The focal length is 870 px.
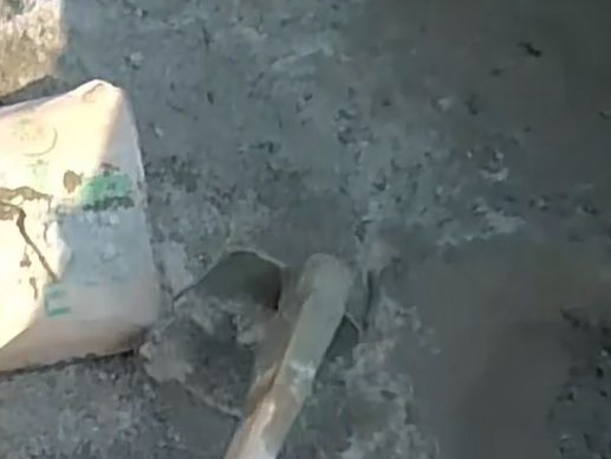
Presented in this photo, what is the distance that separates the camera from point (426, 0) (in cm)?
174.3

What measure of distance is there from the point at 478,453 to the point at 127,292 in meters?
0.614

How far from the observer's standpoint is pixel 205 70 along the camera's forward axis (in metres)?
1.580

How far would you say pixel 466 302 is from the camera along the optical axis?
1.454 m

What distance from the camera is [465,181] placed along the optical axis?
1626mm

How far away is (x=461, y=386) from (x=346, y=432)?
0.200 m

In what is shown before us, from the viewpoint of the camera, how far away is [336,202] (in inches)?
62.12

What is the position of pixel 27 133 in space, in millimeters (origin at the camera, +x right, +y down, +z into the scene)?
(-366, -127, 1102)

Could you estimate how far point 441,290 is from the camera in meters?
1.450

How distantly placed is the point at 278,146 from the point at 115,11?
1.336 ft

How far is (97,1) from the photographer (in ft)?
5.180

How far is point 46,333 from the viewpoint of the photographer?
3.515ft

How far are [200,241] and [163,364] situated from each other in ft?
1.091

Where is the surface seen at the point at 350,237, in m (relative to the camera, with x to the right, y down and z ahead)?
(0.065, 0.011, 1.552)

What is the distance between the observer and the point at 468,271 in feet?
4.790

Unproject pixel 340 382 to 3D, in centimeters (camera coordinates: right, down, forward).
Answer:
(4.2, 23.1, 138.7)
